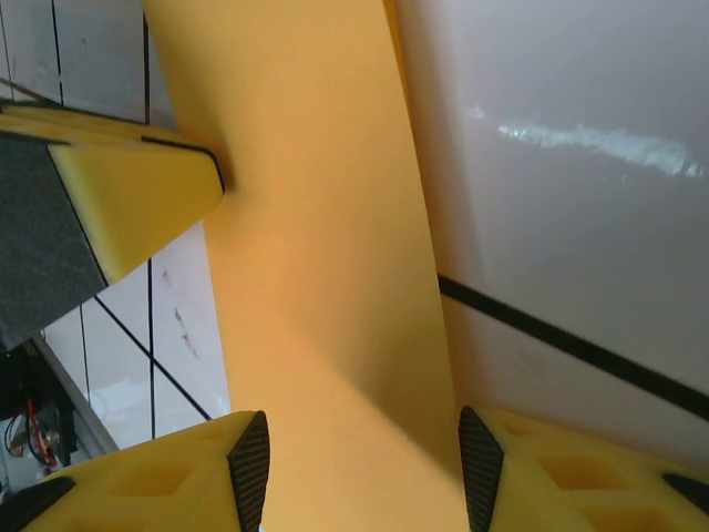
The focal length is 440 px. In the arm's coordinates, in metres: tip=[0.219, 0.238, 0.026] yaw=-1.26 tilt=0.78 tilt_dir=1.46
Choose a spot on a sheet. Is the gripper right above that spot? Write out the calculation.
Sheet: at (321, 255)
Going straight down, the gripper lands at: (404, 407)
Error right in the picture ≈ -0.026 m
Error up in the picture ≈ 0.035 m
Picture right, in the arm's axes = (cos(yaw), sin(yaw)) = (cos(-1.26), sin(-1.26)) = (0.306, -0.952)
Picture up, in the arm's axes = (-sin(yaw), cos(yaw)) = (0.952, 0.306)
Move = error right × picture right + error up × picture up = -0.026 × (0.306, -0.952) + 0.035 × (0.952, 0.306) = (0.025, 0.035) m
New position = tip + move = (0.219, 0.238) + (0.025, 0.035) = (0.244, 0.273) m
Length of the move = √(0.025² + 0.035²) = 0.043 m
Lined up (within 0.02 m)? 0.043 ≥ 0.02, so no
